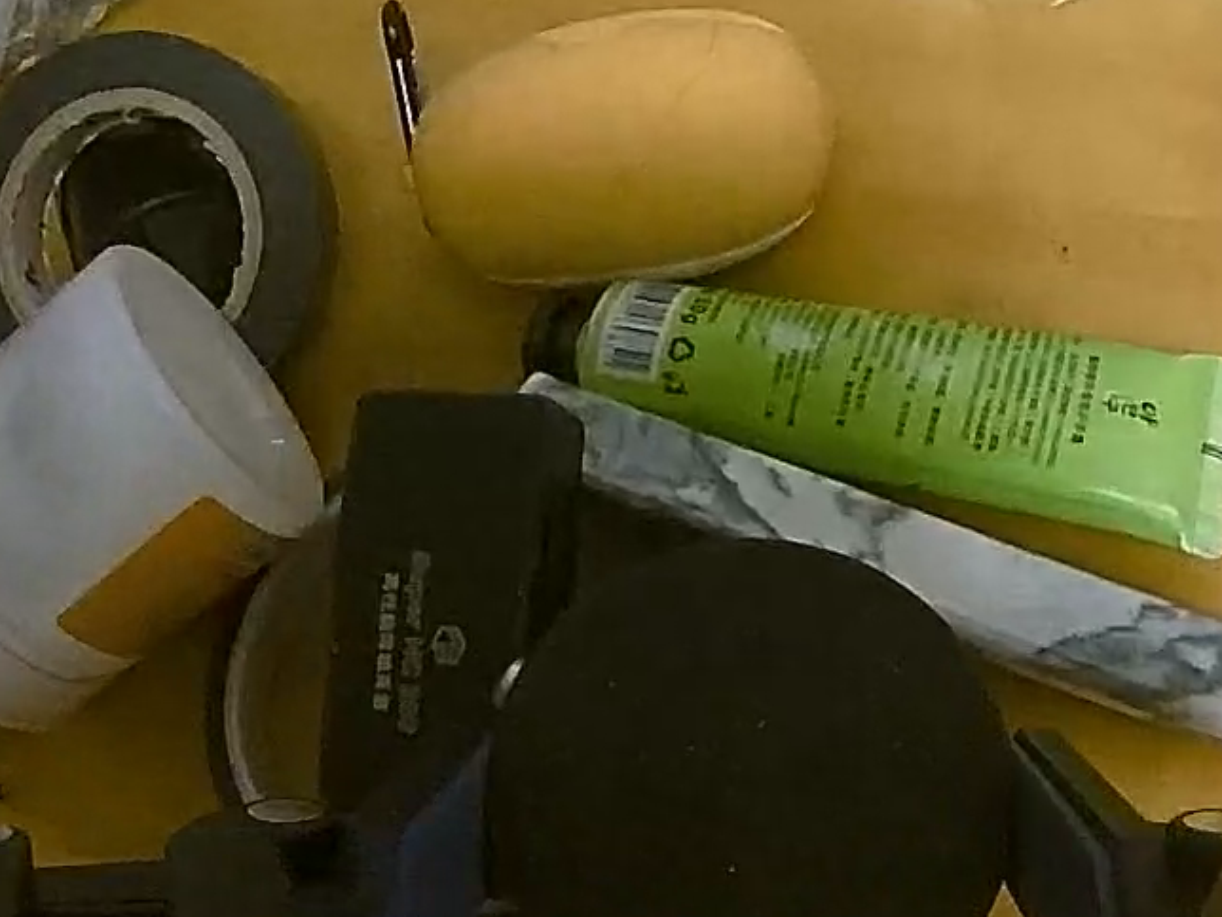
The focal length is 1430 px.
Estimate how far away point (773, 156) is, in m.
0.219
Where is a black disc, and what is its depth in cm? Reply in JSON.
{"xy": [752, 758], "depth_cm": 12.5}
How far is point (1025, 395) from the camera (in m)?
0.204
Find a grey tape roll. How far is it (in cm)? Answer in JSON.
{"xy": [109, 82], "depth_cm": 23.1}
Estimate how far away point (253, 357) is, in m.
0.239
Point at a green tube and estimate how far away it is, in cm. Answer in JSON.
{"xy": [995, 416], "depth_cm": 20.3}
